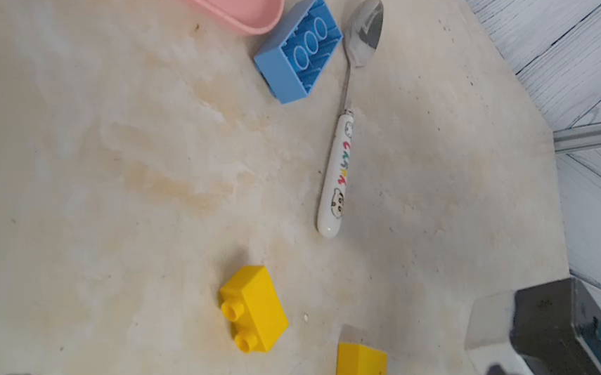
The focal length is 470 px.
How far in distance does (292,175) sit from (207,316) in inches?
3.78

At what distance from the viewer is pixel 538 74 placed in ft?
2.557

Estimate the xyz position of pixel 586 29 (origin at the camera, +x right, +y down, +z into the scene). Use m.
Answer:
(0.397, -0.212, 0.693)

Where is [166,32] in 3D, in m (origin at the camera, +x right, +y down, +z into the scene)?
(-0.064, -0.069, 0.214)

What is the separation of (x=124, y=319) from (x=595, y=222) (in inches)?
34.54

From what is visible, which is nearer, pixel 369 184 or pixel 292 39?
pixel 292 39

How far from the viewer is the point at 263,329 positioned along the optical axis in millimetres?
229

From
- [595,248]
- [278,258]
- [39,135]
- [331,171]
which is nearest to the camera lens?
[39,135]

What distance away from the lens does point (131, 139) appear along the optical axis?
195 mm

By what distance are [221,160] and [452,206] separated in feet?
1.010

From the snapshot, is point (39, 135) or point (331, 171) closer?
point (39, 135)

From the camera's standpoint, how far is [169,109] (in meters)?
0.212

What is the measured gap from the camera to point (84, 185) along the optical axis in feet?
0.578

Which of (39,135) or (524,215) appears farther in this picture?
(524,215)

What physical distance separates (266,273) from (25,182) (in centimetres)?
11.7

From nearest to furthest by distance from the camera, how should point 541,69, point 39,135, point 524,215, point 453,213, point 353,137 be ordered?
point 39,135 → point 353,137 → point 453,213 → point 524,215 → point 541,69

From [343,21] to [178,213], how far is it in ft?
0.705

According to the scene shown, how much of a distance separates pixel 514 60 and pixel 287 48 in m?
0.596

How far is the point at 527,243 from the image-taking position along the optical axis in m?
0.683

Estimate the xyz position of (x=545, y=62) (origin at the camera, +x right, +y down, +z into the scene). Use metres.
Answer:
(0.369, -0.184, 0.753)

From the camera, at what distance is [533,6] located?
0.653 meters

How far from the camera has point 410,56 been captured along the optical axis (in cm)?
45.8

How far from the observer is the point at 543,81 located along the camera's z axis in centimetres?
79.3
